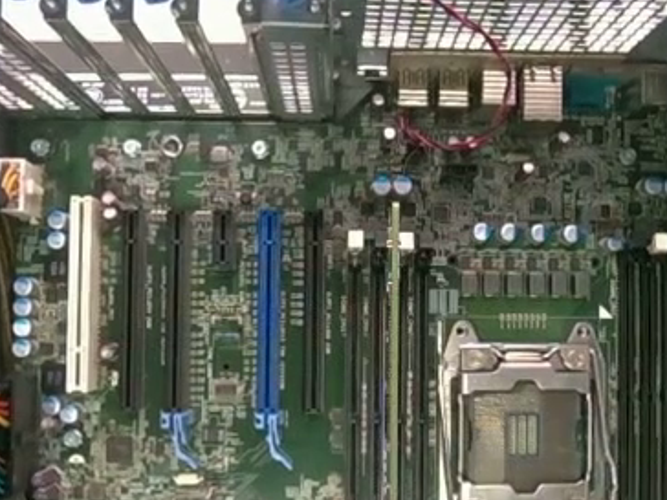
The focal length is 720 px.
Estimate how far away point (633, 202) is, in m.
0.334
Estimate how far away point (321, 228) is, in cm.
31.9
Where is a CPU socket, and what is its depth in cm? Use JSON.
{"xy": [523, 405], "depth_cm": 32.6}
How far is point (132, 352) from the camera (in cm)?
31.7
